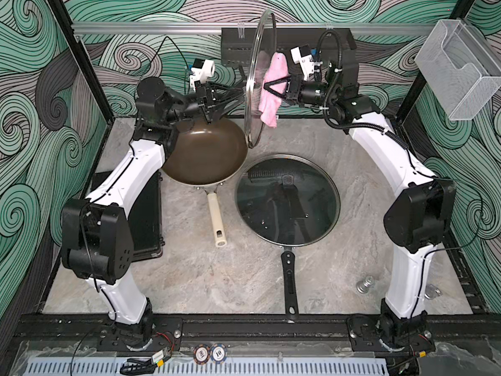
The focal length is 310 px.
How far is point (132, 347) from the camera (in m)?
0.721
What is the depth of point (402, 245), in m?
0.543
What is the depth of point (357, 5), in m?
0.936
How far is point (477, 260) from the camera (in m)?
0.884
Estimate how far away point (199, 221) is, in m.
0.954
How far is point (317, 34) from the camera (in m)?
0.967
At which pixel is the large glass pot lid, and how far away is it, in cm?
(282, 199), 88.3 cm
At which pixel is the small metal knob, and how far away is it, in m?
(363, 286), 0.807 m
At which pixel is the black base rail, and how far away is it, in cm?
(423, 331), 68.6 cm
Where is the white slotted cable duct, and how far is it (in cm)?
(32, 368), 71.1 cm
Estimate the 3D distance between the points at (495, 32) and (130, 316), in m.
1.128
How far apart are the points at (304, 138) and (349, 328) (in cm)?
63.0
